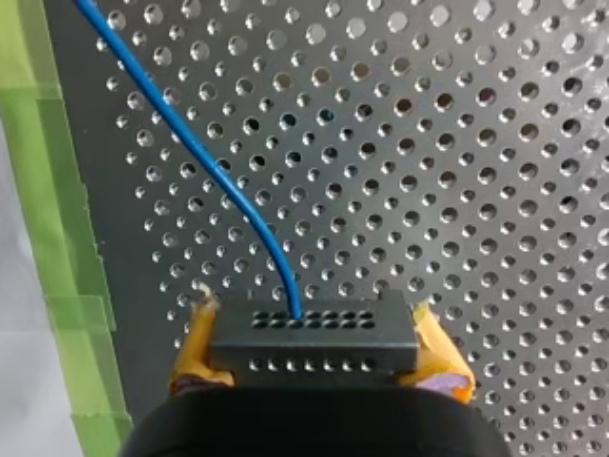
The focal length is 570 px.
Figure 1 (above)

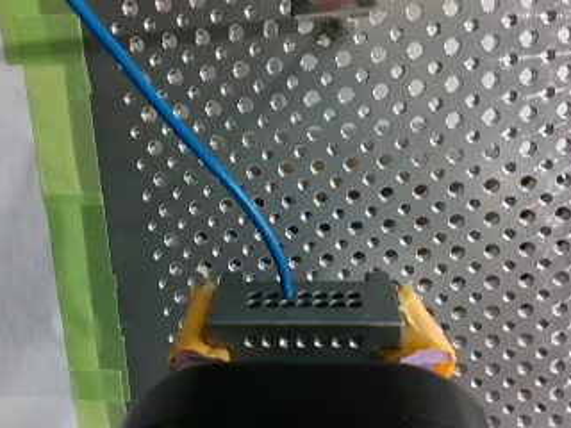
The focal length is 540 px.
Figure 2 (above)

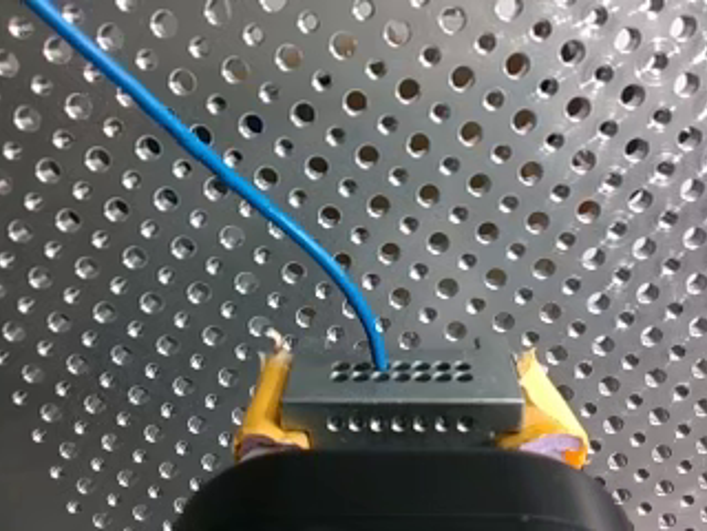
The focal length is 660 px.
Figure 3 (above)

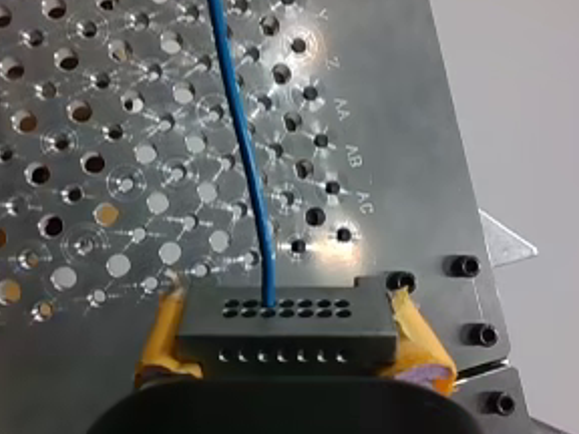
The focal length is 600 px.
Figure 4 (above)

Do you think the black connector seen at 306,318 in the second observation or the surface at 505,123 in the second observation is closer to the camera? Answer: Closer: the black connector seen at 306,318 in the second observation
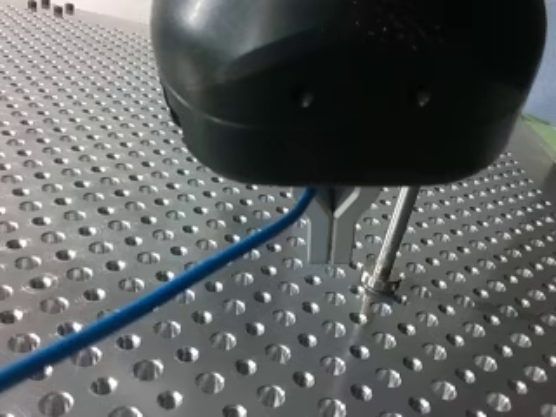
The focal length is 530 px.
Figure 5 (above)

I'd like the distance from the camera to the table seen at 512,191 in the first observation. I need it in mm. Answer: 305 mm from the camera.
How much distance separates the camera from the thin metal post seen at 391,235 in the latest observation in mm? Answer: 224 mm from the camera.
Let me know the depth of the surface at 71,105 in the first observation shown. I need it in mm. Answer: The camera is 315 mm from the surface at 71,105 in the first observation shown.
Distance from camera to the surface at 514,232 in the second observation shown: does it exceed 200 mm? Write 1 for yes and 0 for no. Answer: 1
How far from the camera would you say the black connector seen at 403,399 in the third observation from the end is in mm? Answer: About 111 mm.
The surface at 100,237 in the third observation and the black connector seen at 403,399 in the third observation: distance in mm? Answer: Straight line: 200 mm.
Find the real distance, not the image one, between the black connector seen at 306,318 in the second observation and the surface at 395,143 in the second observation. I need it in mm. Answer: Estimated: 224 mm.
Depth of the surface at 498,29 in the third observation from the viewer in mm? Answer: About 238 mm.
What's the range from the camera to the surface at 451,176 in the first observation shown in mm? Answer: The surface at 451,176 in the first observation shown sits about 309 mm away.
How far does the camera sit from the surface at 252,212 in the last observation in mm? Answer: Estimated at 275 mm.
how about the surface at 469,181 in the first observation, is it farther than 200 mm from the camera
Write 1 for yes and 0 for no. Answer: 1
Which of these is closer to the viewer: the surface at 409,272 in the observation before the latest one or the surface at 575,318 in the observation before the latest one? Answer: The surface at 409,272 in the observation before the latest one, by the look of it.
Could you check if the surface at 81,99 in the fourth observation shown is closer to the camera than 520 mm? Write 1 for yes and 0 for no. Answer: 1
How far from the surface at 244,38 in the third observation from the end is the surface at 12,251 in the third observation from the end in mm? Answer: Roughly 127 mm.
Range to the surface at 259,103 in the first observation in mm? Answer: 302 mm, roughly.
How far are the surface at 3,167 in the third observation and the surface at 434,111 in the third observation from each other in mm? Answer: Somewhere around 165 mm.
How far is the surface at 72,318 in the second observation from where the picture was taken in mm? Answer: Estimated at 375 mm.
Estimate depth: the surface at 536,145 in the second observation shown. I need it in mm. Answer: Its depth is about 308 mm.
